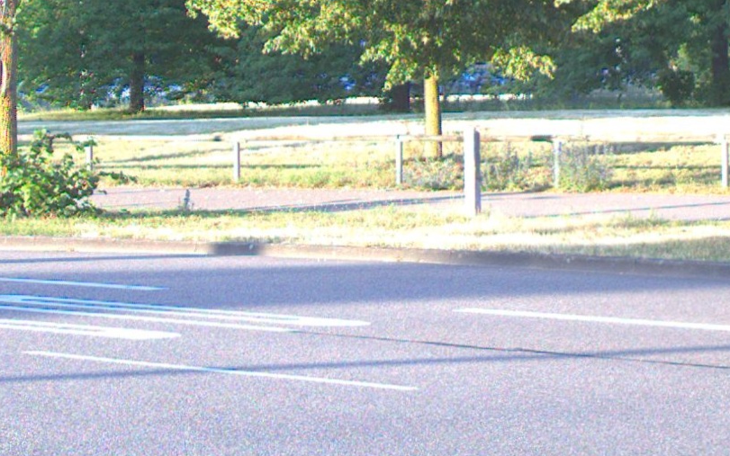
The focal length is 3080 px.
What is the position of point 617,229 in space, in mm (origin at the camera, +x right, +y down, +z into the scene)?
(2469, 12, 30269)

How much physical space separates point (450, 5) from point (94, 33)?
40978 millimetres

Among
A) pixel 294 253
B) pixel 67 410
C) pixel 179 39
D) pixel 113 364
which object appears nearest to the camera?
pixel 67 410

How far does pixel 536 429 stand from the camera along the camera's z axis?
45.3 ft

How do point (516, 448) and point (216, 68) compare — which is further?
point (216, 68)

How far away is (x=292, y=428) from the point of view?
13747mm

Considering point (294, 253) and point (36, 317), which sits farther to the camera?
point (294, 253)

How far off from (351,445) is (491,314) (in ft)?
25.8

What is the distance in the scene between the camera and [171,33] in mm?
77705

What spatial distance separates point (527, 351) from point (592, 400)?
3.00m

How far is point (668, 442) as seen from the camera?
1340cm

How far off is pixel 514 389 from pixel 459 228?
15.0 m

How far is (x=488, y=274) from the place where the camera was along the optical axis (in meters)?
25.2

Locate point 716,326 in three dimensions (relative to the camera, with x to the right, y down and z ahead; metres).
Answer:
(2.27, 0.63, 20.09)

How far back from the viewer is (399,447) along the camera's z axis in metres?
13.0

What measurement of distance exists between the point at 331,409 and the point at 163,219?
1823cm

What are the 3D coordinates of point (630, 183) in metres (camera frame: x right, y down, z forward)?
(3.14, -0.52, 36.61)

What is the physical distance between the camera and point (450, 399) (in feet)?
49.4

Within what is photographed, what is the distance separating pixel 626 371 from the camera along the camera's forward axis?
16.8 m

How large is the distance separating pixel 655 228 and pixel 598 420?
642 inches

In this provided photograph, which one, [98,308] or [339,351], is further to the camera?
[98,308]

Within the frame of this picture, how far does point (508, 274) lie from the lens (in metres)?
25.2

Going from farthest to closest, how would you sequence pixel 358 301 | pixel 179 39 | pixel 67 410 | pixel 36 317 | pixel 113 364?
pixel 179 39 → pixel 358 301 → pixel 36 317 → pixel 113 364 → pixel 67 410
